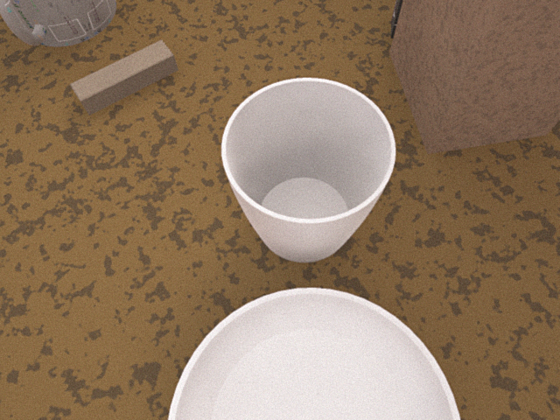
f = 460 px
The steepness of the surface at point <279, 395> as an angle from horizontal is 0 degrees.
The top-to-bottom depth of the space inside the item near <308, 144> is 0.09 m.
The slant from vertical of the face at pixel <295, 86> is 4 degrees.
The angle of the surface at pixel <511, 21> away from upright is 0 degrees.
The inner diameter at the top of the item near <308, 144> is 0.09 m.
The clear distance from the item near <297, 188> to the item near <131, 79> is 0.13 m.
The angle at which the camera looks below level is 64 degrees.
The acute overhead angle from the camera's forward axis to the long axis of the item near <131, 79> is 58 degrees.
